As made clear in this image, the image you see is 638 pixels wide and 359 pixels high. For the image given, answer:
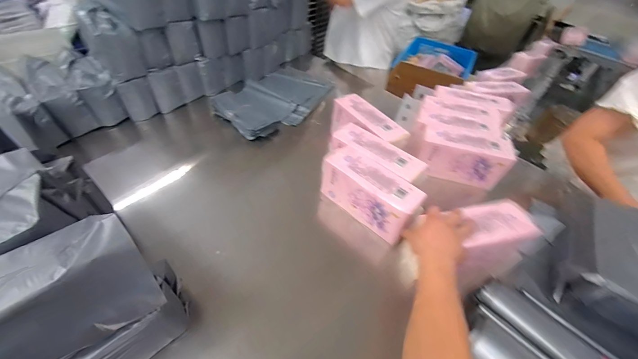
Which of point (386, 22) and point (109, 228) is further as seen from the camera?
point (386, 22)

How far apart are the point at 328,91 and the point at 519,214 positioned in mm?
799

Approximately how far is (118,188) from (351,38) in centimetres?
103.8

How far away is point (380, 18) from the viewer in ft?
3.578

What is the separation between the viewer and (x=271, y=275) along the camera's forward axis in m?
0.777

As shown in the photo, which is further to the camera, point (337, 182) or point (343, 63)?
point (343, 63)

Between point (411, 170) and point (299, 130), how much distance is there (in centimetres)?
43.6

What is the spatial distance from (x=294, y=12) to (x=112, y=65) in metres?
0.722

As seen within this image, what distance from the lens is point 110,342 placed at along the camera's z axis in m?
0.376

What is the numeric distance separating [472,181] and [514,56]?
54.80 inches

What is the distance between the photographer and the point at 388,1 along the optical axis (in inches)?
40.73

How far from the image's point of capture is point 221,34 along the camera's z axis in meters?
0.938

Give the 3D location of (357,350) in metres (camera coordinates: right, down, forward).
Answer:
(0.098, 0.431, 0.676)

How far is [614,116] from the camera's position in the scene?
713 mm

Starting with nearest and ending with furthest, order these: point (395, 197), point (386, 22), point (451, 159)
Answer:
point (395, 197) → point (451, 159) → point (386, 22)

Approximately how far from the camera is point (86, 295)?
31.5cm

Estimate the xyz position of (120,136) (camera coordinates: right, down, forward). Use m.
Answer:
(-0.636, -0.139, 0.859)

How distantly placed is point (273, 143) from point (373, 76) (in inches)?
23.94

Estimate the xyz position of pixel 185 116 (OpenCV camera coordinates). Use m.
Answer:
(-0.452, -0.212, 0.909)

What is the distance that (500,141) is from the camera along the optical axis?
2.593 feet

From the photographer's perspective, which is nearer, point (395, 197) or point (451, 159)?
point (395, 197)

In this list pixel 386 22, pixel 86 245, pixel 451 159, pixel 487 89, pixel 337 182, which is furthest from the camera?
pixel 386 22

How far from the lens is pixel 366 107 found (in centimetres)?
83.5
